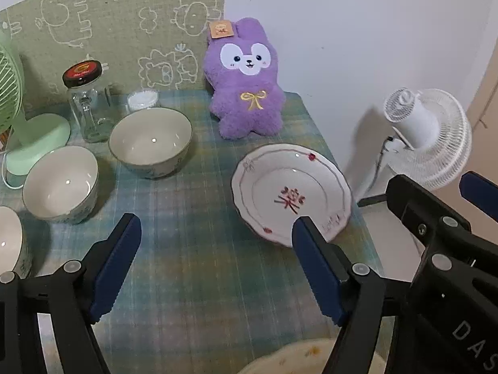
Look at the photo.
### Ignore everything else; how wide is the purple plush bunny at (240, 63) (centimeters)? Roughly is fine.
About 12 centimeters.

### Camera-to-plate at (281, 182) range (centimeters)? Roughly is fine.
About 37 centimeters.

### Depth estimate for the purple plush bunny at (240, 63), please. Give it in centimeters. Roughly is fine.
About 40 centimeters.

